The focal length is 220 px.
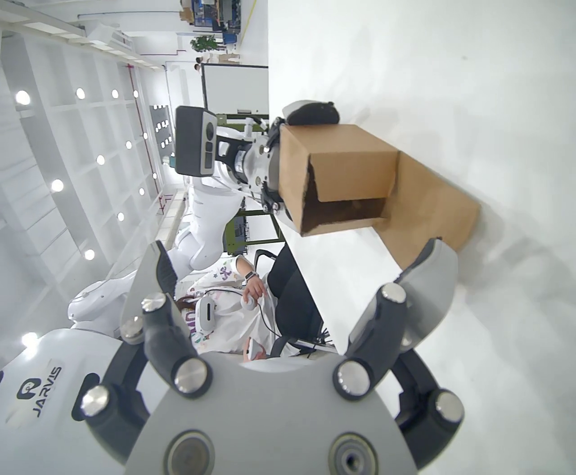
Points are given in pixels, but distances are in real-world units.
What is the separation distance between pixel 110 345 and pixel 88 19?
230.86 inches

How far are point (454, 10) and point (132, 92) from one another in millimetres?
7621

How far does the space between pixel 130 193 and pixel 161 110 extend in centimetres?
236.4

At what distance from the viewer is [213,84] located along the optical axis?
4.604 ft

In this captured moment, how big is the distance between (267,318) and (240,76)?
1.482 meters

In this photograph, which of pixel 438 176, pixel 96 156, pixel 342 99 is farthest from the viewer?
pixel 96 156

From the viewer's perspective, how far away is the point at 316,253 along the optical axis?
402 millimetres

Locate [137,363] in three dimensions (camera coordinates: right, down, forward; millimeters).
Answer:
(-53, 50, 71)

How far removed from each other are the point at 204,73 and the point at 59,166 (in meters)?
4.434

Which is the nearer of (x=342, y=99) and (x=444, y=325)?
(x=444, y=325)

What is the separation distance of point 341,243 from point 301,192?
14.4cm

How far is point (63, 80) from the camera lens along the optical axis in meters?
3.641

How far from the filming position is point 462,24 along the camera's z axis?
11.2 cm

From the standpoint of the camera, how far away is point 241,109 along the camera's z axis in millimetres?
1459

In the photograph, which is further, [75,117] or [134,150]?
[134,150]

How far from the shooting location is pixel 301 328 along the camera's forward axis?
826 millimetres

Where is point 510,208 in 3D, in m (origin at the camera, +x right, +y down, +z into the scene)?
(0.119, -0.008, 0.105)

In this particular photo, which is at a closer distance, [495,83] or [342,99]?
[495,83]

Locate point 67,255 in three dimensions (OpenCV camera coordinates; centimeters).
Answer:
(-421.9, 61.5, 385.5)

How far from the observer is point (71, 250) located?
12.933 ft

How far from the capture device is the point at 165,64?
16.887ft

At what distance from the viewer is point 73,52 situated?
147.22 inches

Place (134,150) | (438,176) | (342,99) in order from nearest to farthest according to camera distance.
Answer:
(438,176) → (342,99) → (134,150)
